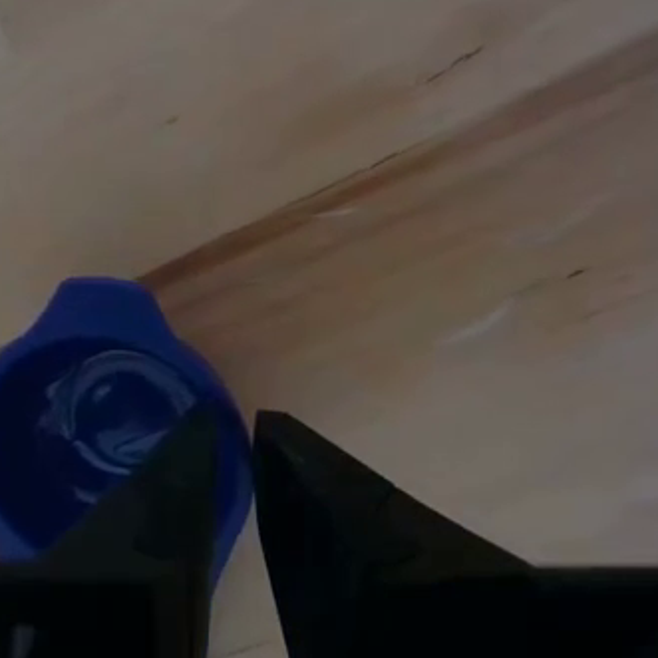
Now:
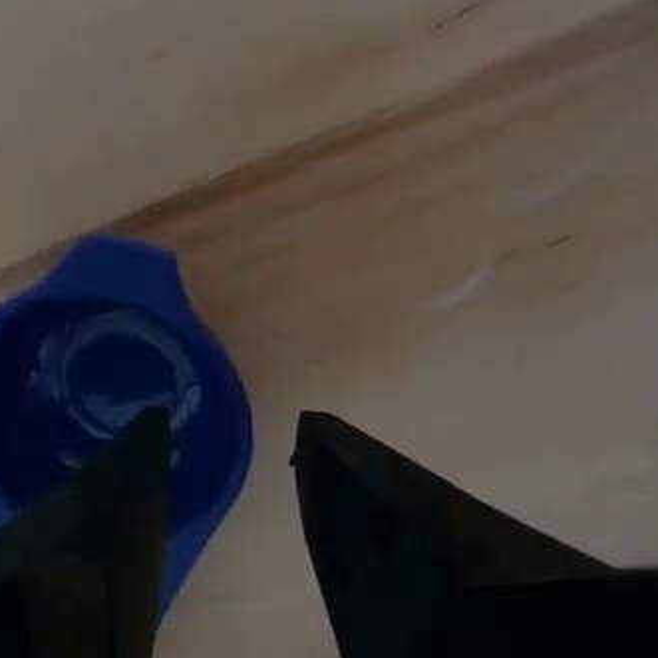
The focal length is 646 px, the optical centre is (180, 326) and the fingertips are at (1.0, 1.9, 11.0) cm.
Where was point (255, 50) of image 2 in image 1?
[263, 109]
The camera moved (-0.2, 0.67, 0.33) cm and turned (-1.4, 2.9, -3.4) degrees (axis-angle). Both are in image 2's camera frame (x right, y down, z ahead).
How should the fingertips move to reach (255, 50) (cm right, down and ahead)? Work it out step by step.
Same point in image 1: (263, 109)
Lens distortion: small
With the camera's turn undone = (263, 109) rotated by (1.4, -2.9, 3.4) degrees = (244, 97)
Shift in y = 97 - 50 = 47 px
Pixels from centre = 97 - 326 = -229 px
Depth = (focal length × move down - pixels from centre × move ahead) / shift = (646 × 0.67 - (-229) × 0.33) / 47 = (432.82 - (-75.57)) / 47 = 508.39 / 47 = 10.8 cm
Right of the camera = (x - centre x) × depth / focal length = (255 - 180) × 10.8 / 646 = 1.3 cm
Down from the camera = (y - centre y) × depth / focal length = (50 - 326) × 10.8 / 646 = -4.6 cm
From the fingertips = (right, down, depth) - fingertips = (1.3, -4.6, 10.8) - (1.0, 1.9, 11.0) = (0.3, -6.5, -0.2) cm
Between the fingers? no
